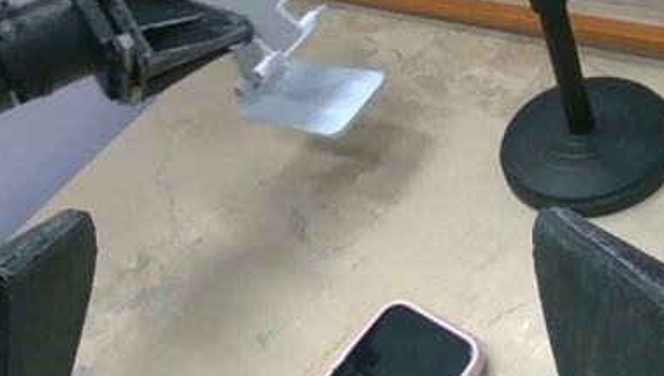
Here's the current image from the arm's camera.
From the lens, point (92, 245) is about 15.2 cm away.
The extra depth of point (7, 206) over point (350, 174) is 16.5 cm.
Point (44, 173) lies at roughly 75.6 cm from the camera.
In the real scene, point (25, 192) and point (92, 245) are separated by 65.1 cm, point to point.
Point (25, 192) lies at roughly 75.1 cm from the camera.
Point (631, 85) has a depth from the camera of 49.7 cm.
